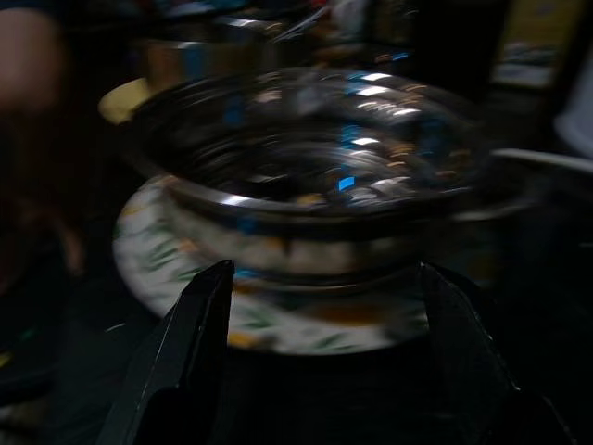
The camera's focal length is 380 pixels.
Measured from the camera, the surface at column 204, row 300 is 83 millimeters away.
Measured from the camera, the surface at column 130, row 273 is 164 millimeters away.
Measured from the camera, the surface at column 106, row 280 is 182 millimeters away.
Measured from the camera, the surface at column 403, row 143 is 214 millimeters away.
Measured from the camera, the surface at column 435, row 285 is 99 millimeters away.
